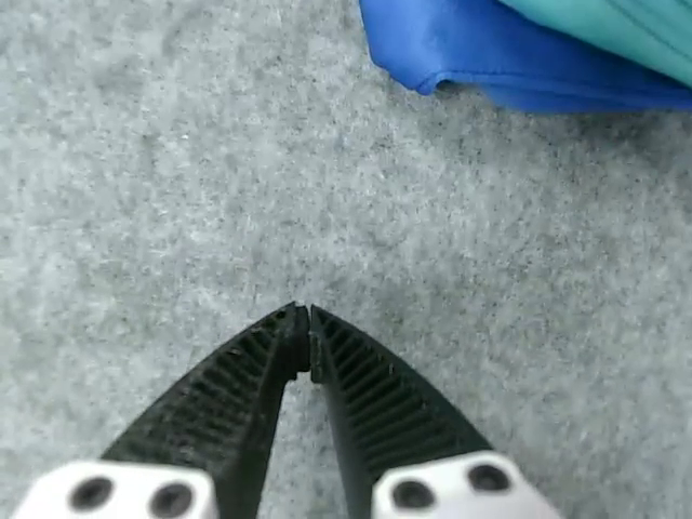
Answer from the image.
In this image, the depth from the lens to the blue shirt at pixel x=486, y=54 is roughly 4.7 in.
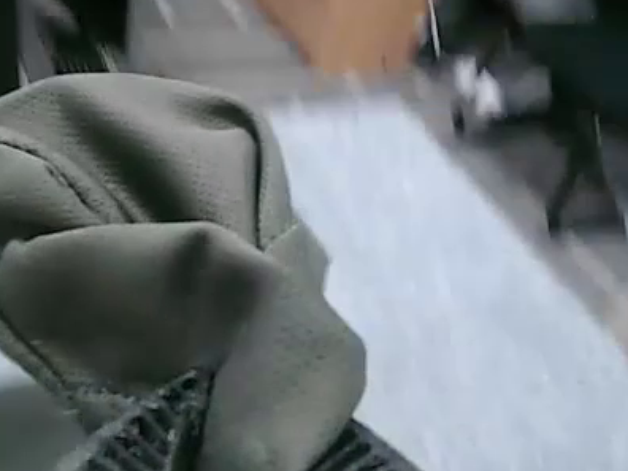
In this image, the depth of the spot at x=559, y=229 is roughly 61.9 in.
